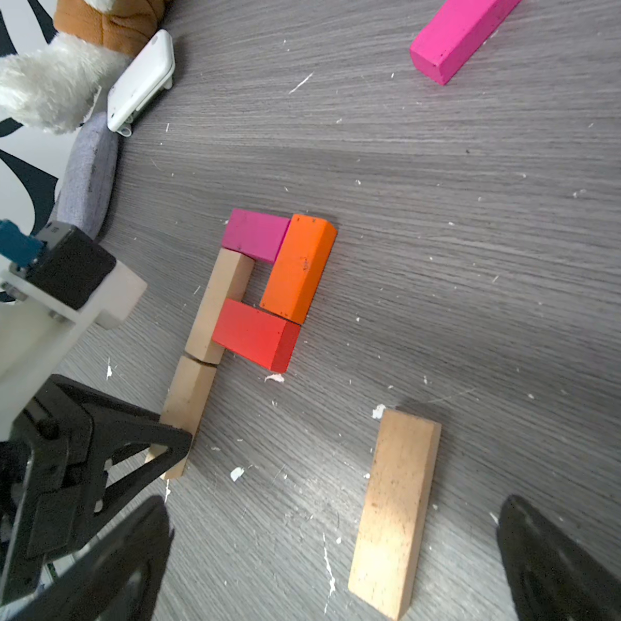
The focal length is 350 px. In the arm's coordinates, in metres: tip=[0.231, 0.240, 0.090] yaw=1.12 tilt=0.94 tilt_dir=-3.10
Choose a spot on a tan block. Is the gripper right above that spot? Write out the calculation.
Tan block: pixel (390, 529)
Going straight down, the gripper lands at: (423, 487)
Gap right in the image ≈ -0.015 m
Gap up in the image ≈ -0.016 m
Image right, in the arm's axes = (cos(yaw), sin(yaw)) = (cos(1.12), sin(1.12)) = (0.436, 0.900)
Image up, in the arm's axes = (-sin(yaw), cos(yaw)) = (-0.900, 0.436)
Move = gap right * image right + gap up * image up = -0.015 * (0.436, 0.900) + (-0.016) * (-0.900, 0.436) = (0.008, -0.020) m
New position = tip + move = (0.231, 0.240) + (0.008, -0.020) = (0.239, 0.220) m
Length of the move = sqrt(0.008^2 + (-0.020)^2) = 0.022 m
Lined up (within 0.02 m)? 0.022 >= 0.02, so no
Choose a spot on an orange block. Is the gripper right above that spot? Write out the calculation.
Orange block: pixel (311, 234)
Going straight down, the gripper lands at: (423, 487)
Gap right in the image ≈ -0.059 m
Gap up in the image ≈ 0.127 m
Image right, in the arm's axes = (cos(yaw), sin(yaw)) = (cos(1.12), sin(1.12)) = (0.436, 0.900)
Image up, in the arm's axes = (-sin(yaw), cos(yaw)) = (-0.900, 0.436)
Move = gap right * image right + gap up * image up = -0.059 * (0.436, 0.900) + 0.127 * (-0.900, 0.436) = (-0.140, 0.002) m
New position = tip + move = (0.231, 0.240) + (-0.140, 0.002) = (0.091, 0.242) m
Length of the move = sqrt((-0.140)^2 + 0.002^2) = 0.140 m
Lined up (within 0.02 m)? 0.140 >= 0.02, so no
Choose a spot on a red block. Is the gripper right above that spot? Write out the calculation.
Red block: pixel (252, 333)
Going straight down, the gripper lands at: (423, 487)
Gap right in the image ≈ -0.103 m
Gap up in the image ≈ 0.076 m
Image right, in the arm's axes = (cos(yaw), sin(yaw)) = (cos(1.12), sin(1.12)) = (0.436, 0.900)
Image up, in the arm's axes = (-sin(yaw), cos(yaw)) = (-0.900, 0.436)
Move = gap right * image right + gap up * image up = -0.103 * (0.436, 0.900) + 0.076 * (-0.900, 0.436) = (-0.113, -0.060) m
New position = tip + move = (0.231, 0.240) + (-0.113, -0.060) = (0.118, 0.180) m
Length of the move = sqrt((-0.113)^2 + (-0.060)^2) = 0.128 m
Lined up (within 0.02 m)? 0.128 >= 0.02, so no
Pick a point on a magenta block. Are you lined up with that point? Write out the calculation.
Magenta block: pixel (256, 231)
Going straight down, the gripper lands at: (423, 487)
Gap right in the image ≈ -0.106 m
Gap up in the image ≈ 0.142 m
Image right, in the arm's axes = (cos(yaw), sin(yaw)) = (cos(1.12), sin(1.12)) = (0.436, 0.900)
Image up, in the arm's axes = (-sin(yaw), cos(yaw)) = (-0.900, 0.436)
Move = gap right * image right + gap up * image up = -0.106 * (0.436, 0.900) + 0.142 * (-0.900, 0.436) = (-0.174, -0.033) m
New position = tip + move = (0.231, 0.240) + (-0.174, -0.033) = (0.057, 0.207) m
Length of the move = sqrt((-0.174)^2 + (-0.033)^2) = 0.177 m
Lined up (within 0.02 m)? 0.177 >= 0.02, so no
